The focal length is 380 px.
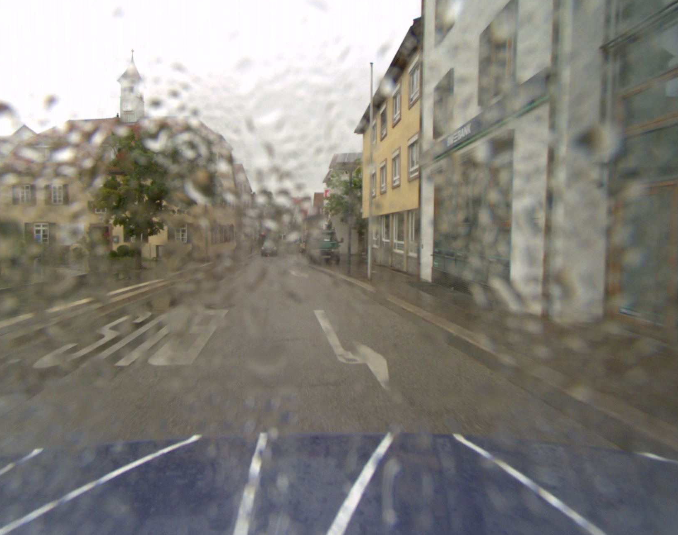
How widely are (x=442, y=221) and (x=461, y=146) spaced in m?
3.33

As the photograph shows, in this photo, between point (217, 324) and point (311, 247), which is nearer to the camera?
point (217, 324)

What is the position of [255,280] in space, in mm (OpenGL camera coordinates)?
(-3655, -563, -15563)

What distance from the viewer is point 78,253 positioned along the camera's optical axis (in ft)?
81.7

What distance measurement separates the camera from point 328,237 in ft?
86.3

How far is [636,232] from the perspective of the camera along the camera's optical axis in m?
7.26

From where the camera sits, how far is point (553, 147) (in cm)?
728

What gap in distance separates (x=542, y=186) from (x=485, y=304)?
10.8 feet

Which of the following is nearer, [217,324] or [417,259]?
[217,324]

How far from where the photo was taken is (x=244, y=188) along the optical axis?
71923mm

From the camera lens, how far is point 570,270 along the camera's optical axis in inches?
285

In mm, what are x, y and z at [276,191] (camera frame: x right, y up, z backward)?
(-12680, 14709, -71261)

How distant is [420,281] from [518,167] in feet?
24.5

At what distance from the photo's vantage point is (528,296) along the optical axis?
827 centimetres

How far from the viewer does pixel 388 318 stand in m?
8.33

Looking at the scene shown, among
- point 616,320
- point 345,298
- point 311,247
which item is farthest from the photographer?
point 311,247

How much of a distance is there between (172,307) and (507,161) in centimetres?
2423

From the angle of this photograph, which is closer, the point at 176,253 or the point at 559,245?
the point at 559,245

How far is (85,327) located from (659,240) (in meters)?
9.90

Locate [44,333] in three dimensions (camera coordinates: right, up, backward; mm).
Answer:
(-5249, -1206, -5897)

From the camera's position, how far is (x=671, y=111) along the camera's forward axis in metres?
7.17

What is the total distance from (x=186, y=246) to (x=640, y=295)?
83.2ft

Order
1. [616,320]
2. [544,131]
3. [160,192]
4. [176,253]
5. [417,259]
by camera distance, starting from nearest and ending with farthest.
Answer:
[616,320], [544,131], [417,259], [160,192], [176,253]
